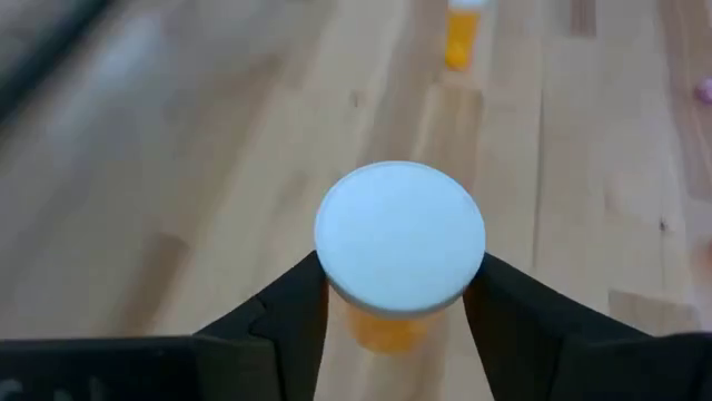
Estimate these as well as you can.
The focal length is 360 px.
Do you think the spot at pixel (324, 175) or the white cap at (397, 236) is closer to the camera?
Answer: the white cap at (397, 236)
I wonder if the spot at pixel (565, 339) is further away from the camera than the spot at pixel (423, 254). (Y/N)
Answer: N
Give an estimate of the distance between the white cap at (397, 236) and the spot at pixel (423, 254).
Answer: 0.3 inches
What's the range from the camera to the spot at pixel (633, 31)?
Answer: 12.3 inches
Based on this photo, what's the distance between the spot at pixel (633, 31) and the spot at pixel (324, 175)?
Answer: 11.8 inches
I want the one farther from the camera, the spot at pixel (639, 305) or the spot at pixel (414, 271).
Answer: the spot at pixel (639, 305)
In this photo, does the spot at pixel (415, 167) lie less than 3 inches from the point the shot was taken from? (Y/N)
Answer: N
